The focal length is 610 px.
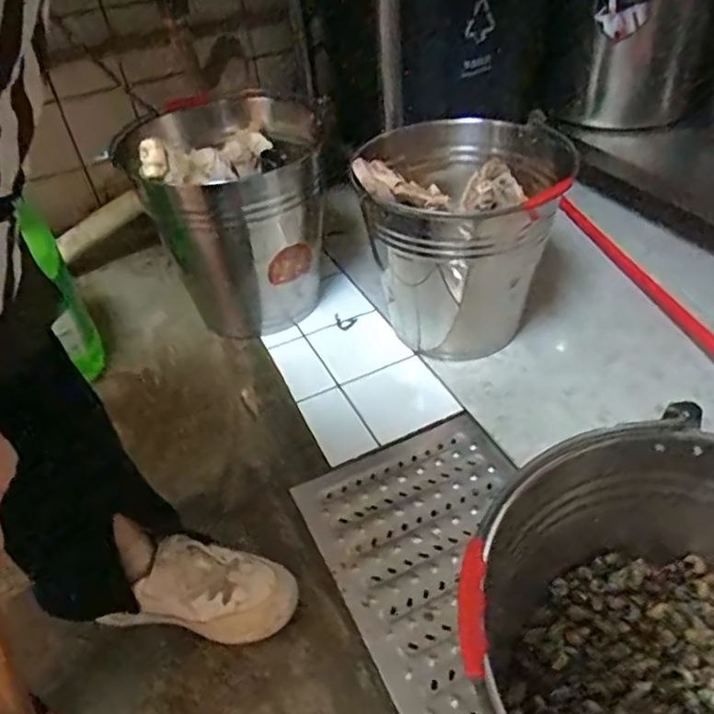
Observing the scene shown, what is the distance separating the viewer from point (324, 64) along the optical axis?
1.29 meters

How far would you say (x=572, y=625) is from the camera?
0.55m

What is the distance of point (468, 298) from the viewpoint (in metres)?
0.95

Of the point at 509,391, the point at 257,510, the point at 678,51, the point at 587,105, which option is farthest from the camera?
the point at 587,105

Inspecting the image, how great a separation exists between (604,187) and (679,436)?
92.6 cm

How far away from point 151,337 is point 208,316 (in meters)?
0.12

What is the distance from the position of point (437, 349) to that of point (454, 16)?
0.61m

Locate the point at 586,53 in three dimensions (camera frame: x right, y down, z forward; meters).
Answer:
(0.458, -0.605, 1.209)

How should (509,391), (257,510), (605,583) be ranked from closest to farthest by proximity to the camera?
1. (605,583)
2. (257,510)
3. (509,391)

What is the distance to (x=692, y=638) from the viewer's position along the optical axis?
0.53 metres

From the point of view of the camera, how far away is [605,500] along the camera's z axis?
565 mm

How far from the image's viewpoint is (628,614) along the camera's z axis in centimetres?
54.3

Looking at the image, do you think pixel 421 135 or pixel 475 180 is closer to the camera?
pixel 475 180

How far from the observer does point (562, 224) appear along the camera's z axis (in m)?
1.21

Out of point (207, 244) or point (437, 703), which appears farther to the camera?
point (207, 244)

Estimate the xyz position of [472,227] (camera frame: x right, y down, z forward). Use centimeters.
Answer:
(16.2, -18.1, 84.7)

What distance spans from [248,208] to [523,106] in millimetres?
571

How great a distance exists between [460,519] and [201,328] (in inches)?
23.41

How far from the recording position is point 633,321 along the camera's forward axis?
41.54 inches

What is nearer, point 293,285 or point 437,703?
point 437,703

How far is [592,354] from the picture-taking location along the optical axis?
105.6 cm

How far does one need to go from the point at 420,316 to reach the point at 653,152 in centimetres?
56.5

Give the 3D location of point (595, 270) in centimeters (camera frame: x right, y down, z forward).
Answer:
(45.4, -16.3, 115.0)
